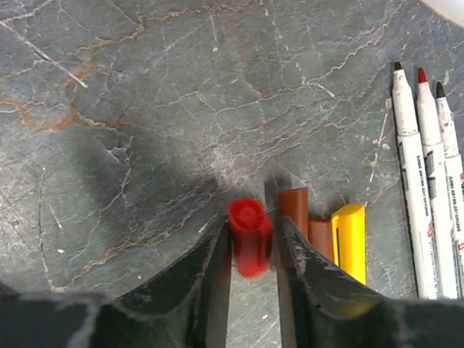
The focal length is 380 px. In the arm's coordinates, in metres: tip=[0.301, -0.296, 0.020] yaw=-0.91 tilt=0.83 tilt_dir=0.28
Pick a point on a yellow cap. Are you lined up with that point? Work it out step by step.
Yellow cap: pixel (347, 220)
Spot straight below the gripper: (253, 224)
Error right in the picture ≈ 0.042 m
Error up in the picture ≈ -0.002 m
Picture right, in the arm's axes = (cos(yaw), sin(yaw)) = (cos(-0.91), sin(-0.91)) = (0.614, -0.790)
Picture up, in the arm's axes = (-sin(yaw), cos(yaw)) = (0.790, 0.614)
Move = error right * picture right + error up * picture up = 0.042 * (0.614, -0.790) + (-0.002) * (0.790, 0.614) = (0.024, -0.034) m
New position = tip + move = (0.301, -0.296) + (0.024, -0.034) = (0.325, -0.330) m
Length of the move = sqrt(0.024^2 + (-0.034)^2) = 0.042 m
Lined up (within 0.02 m)? 0.042 >= 0.02, so no
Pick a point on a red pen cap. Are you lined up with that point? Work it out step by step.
Red pen cap: pixel (249, 223)
Spot straight below the gripper: (253, 224)
Error right in the picture ≈ -0.006 m
Error up in the picture ≈ 0.004 m
Picture right, in the arm's axes = (cos(yaw), sin(yaw)) = (cos(-0.91), sin(-0.91)) = (0.614, -0.790)
Picture up, in the arm's axes = (-sin(yaw), cos(yaw)) = (0.790, 0.614)
Move = error right * picture right + error up * picture up = -0.006 * (0.614, -0.790) + 0.004 * (0.790, 0.614) = (-0.001, 0.007) m
New position = tip + move = (0.301, -0.296) + (-0.001, 0.007) = (0.300, -0.289) m
Length of the move = sqrt((-0.001)^2 + 0.007^2) = 0.007 m
Lined up (within 0.02 m)? 0.007 < 0.02, so yes
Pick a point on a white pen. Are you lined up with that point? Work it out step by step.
White pen: pixel (408, 138)
Spot straight below the gripper: (253, 224)
Error right in the picture ≈ 0.075 m
Error up in the picture ≈ 0.032 m
Picture right, in the arm's axes = (cos(yaw), sin(yaw)) = (cos(-0.91), sin(-0.91)) = (0.614, -0.790)
Picture up, in the arm's axes = (-sin(yaw), cos(yaw)) = (0.790, 0.614)
Move = error right * picture right + error up * picture up = 0.075 * (0.614, -0.790) + 0.032 * (0.790, 0.614) = (0.071, -0.040) m
New position = tip + move = (0.301, -0.296) + (0.071, -0.040) = (0.372, -0.336) m
Length of the move = sqrt(0.071^2 + (-0.040)^2) = 0.081 m
Lined up (within 0.02 m)? 0.081 >= 0.02, so no
